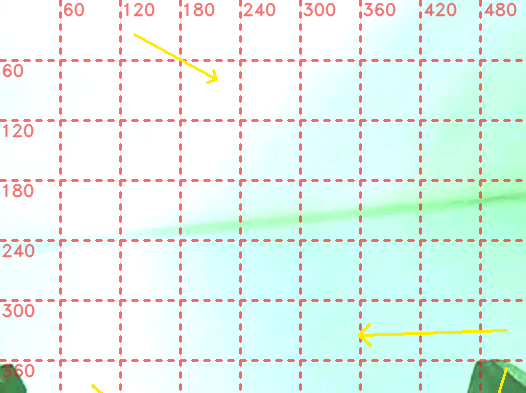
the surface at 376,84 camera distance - 63.0 centimeters
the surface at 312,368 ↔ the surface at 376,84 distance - 23.4 centimeters
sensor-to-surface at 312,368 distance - 60.0 centimeters
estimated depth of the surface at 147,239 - 68.2 centimeters
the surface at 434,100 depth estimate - 65.6 centimeters
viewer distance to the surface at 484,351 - 62.5 centimeters
